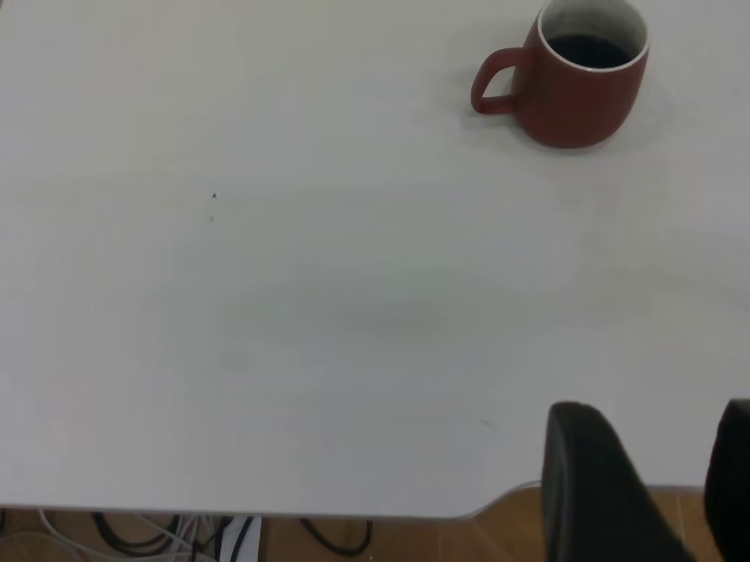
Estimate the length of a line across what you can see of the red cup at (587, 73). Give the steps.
Physical size ≈ 9.0 cm
Edge pixels: (525, 43), (635, 97)
Size in the image = √((635 − 525)² + (97 − 43)²) = 123 px
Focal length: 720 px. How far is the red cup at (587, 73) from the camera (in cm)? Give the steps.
Distance = focal length × physical size / size in the image = 720 × 9.0 / 123 = 52.7 cm
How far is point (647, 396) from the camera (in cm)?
48.3
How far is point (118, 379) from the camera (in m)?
0.489
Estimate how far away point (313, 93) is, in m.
0.598
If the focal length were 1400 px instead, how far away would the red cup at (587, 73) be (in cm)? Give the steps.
Distance = focal length × physical size / size in the image = 1400 × 9.0 / 123 = 102.4 cm
